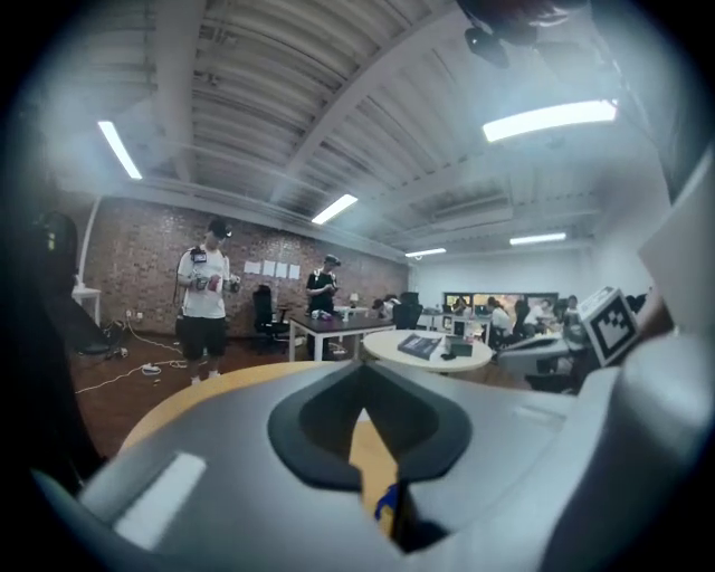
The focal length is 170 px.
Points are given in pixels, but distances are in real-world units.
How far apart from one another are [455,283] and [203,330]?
18.911 ft

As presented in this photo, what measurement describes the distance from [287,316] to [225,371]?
1.73 metres

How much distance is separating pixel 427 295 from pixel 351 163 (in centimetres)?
467.6

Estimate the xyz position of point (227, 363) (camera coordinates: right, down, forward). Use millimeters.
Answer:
(-1637, 1058, 1727)

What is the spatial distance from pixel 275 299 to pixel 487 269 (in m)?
5.58

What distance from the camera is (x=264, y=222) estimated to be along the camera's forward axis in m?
2.93

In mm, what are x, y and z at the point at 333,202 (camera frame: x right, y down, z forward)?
(-312, -1121, 2268)

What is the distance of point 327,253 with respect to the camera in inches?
154.20

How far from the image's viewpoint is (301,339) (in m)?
2.92

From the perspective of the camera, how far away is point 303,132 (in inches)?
60.12

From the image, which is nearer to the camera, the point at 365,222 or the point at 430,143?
the point at 430,143

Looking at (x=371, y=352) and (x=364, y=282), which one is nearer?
(x=371, y=352)

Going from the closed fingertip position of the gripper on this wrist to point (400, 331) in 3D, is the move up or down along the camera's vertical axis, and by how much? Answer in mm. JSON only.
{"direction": "down", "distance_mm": 443}

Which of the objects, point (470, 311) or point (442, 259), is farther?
point (442, 259)

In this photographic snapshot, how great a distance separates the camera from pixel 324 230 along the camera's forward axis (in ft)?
12.45

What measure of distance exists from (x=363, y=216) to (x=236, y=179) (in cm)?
256.4

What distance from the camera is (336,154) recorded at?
1.88m

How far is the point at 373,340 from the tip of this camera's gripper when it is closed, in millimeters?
1229

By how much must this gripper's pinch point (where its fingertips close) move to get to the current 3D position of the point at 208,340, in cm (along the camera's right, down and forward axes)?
(-127.4, 45.7, 102.8)

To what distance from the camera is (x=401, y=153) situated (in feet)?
5.87

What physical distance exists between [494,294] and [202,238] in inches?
271.16

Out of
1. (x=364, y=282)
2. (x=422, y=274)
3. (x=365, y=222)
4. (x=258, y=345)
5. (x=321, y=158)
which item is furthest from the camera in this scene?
(x=422, y=274)

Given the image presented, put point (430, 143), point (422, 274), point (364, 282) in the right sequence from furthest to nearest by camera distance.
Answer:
point (422, 274) > point (364, 282) > point (430, 143)

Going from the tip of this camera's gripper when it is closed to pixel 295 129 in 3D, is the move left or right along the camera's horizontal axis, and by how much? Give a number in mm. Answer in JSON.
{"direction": "left", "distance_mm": 688}

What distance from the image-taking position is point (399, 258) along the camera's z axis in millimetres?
5530

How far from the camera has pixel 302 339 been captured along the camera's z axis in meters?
2.92

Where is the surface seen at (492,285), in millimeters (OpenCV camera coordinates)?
(3941, 124, 4086)
